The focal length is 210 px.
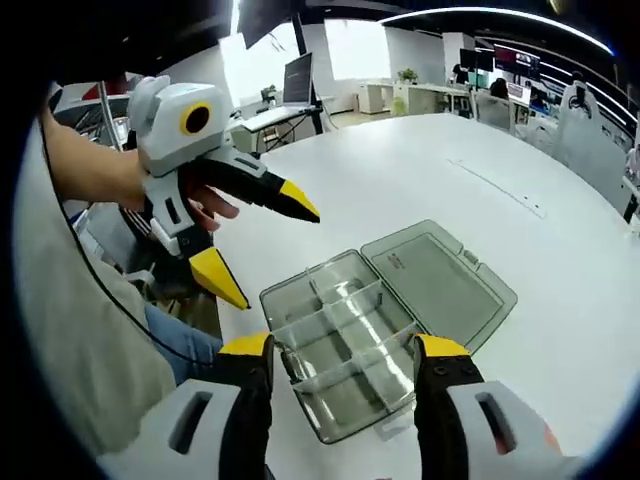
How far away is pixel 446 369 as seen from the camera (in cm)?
6.7

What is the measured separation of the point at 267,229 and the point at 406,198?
255 millimetres

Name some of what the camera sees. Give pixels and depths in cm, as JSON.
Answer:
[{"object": "box", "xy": [345, 345], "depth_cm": 20.1}]

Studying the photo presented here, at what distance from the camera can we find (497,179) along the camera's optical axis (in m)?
0.380

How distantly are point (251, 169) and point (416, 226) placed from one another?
0.694 feet

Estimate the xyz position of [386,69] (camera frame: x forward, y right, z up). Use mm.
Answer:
(3589, 1180, 4080)

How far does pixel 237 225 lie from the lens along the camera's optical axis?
1.258 ft

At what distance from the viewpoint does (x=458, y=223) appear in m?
0.299

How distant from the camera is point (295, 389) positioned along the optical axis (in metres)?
0.134

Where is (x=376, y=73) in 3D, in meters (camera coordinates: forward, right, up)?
(3.631, 0.930, 3.921)

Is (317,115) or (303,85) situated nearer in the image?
(303,85)

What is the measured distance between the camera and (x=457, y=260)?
0.768 ft

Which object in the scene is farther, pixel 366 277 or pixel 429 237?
pixel 429 237

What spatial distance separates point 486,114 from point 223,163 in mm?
2192

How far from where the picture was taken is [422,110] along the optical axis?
3.198 meters

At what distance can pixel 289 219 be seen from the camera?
0.368 metres

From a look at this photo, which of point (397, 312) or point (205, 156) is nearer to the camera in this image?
point (205, 156)

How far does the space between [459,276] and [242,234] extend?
0.353 metres
